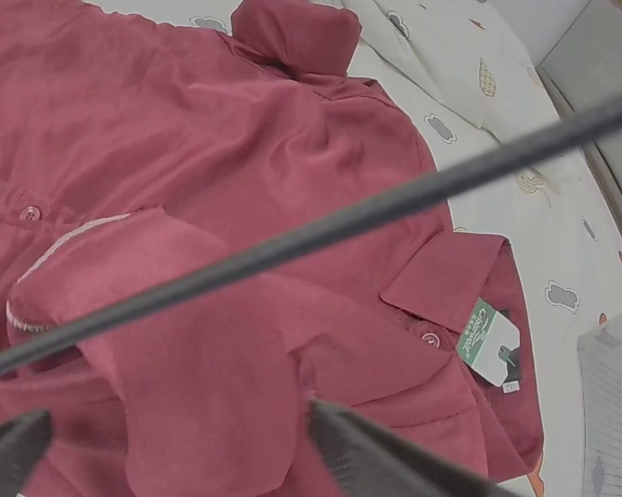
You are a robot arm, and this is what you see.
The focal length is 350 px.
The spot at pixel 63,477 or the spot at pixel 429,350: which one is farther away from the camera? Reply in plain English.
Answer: I think the spot at pixel 429,350.
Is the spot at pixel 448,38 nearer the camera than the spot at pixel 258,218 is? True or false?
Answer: False
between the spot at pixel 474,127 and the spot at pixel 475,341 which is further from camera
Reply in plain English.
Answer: The more distant is the spot at pixel 474,127.
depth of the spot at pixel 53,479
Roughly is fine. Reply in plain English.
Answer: 9 cm.
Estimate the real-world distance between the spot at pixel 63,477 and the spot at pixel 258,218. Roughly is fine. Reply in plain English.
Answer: Roughly 17 cm.
